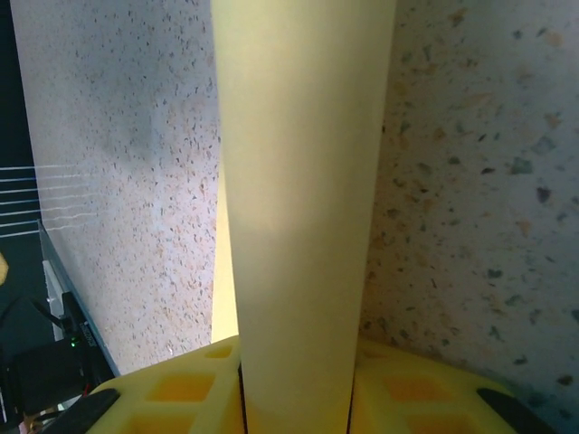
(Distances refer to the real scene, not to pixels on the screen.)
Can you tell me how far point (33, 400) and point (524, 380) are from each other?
16.34 inches

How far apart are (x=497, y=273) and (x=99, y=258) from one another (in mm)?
310

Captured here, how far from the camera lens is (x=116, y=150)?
22.0cm

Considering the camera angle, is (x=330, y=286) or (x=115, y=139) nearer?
(x=330, y=286)

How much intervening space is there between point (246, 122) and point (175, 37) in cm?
11.8

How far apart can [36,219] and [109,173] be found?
1.426 feet

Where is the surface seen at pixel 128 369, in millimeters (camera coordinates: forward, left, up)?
(290, 134, -123)

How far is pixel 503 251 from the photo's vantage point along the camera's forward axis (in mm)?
64

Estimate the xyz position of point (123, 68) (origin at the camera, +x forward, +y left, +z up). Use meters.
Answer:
(0.189, 0.090, 0.082)

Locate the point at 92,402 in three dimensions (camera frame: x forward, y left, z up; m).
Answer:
(0.060, 0.034, -0.031)

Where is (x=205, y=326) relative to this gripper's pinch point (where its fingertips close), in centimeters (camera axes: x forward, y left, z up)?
(7.0, 4.1, -1.4)

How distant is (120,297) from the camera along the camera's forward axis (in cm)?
26.9

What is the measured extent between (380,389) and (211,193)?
9.8 centimetres

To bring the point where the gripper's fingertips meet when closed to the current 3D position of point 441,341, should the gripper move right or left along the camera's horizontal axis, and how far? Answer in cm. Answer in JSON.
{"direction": "right", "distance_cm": 3.1}

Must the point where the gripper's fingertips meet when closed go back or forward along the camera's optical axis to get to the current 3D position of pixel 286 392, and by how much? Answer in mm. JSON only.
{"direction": "back", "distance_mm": 30}

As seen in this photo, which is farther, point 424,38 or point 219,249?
point 219,249

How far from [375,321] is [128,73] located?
6.91 inches

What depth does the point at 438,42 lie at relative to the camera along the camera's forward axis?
2.60 inches

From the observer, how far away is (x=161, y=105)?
160mm

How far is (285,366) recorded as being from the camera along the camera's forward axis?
0.060 metres

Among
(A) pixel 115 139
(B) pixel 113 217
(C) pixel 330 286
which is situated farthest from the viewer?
(B) pixel 113 217

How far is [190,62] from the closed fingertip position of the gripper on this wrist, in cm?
11.2

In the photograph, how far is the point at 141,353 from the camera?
250mm

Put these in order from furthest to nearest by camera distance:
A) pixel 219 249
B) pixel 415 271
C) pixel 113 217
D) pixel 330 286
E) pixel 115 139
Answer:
pixel 113 217, pixel 115 139, pixel 219 249, pixel 415 271, pixel 330 286

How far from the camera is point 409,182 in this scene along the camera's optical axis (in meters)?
0.075

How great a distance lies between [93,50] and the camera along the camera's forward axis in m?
0.223

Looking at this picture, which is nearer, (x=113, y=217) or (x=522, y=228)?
(x=522, y=228)
